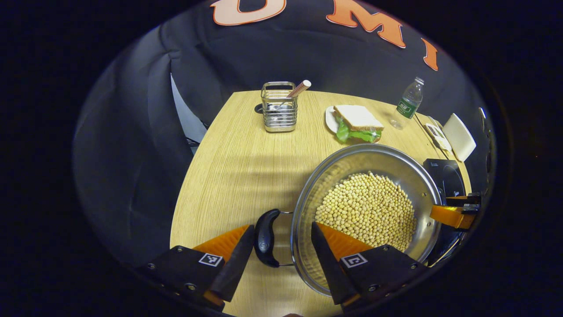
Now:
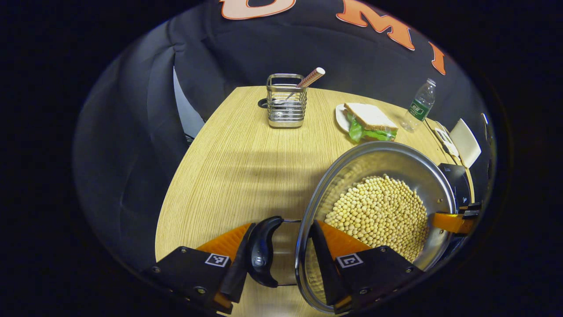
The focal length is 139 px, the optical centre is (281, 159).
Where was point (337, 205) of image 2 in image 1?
[326, 200]
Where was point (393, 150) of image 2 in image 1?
[375, 151]
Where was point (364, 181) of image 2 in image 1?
[350, 178]
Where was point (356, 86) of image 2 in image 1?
[347, 87]
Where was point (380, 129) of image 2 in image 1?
[366, 129]
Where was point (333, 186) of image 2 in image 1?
[321, 182]
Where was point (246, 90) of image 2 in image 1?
[243, 95]
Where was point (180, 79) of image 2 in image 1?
[179, 85]
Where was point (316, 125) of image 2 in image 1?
[307, 128]
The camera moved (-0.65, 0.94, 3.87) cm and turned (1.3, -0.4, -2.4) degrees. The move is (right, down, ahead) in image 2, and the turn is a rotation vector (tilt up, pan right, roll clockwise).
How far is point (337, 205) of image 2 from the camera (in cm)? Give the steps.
Same point in image 1: (326, 200)
Lens distortion: too large to triangulate
Estimated depth: about 16.7 cm
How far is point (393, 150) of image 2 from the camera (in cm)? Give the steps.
Same point in image 1: (375, 151)
Lens distortion: too large to triangulate
Estimated depth: about 15.6 cm
